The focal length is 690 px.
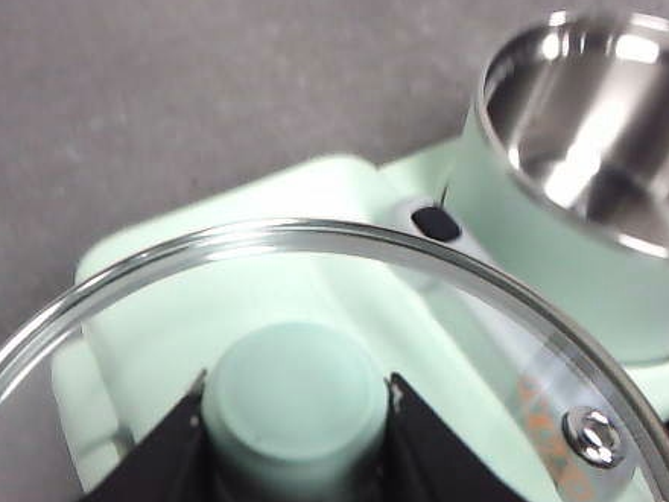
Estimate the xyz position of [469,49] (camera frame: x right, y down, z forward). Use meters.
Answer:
(0.111, -0.167, 0.575)

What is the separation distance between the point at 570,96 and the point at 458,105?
15.7 cm

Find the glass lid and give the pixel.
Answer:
(257,312)

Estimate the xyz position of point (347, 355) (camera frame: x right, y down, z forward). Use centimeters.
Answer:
(0.2, 1.7, 11.1)

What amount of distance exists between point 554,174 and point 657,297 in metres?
0.14

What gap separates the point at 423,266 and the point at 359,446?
0.09m

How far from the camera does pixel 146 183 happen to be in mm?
456

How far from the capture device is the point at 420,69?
554 mm

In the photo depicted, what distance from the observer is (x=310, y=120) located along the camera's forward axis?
1.664 ft

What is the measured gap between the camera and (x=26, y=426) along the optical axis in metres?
0.15

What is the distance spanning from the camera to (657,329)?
1.045ft

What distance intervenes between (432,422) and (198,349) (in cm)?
9.4

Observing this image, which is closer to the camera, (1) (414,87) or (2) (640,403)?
(2) (640,403)

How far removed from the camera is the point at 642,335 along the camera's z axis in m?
0.32

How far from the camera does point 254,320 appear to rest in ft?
0.61

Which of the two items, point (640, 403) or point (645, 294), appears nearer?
point (640, 403)

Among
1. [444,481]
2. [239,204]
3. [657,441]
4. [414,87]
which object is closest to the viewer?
[444,481]

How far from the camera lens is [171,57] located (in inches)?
21.03
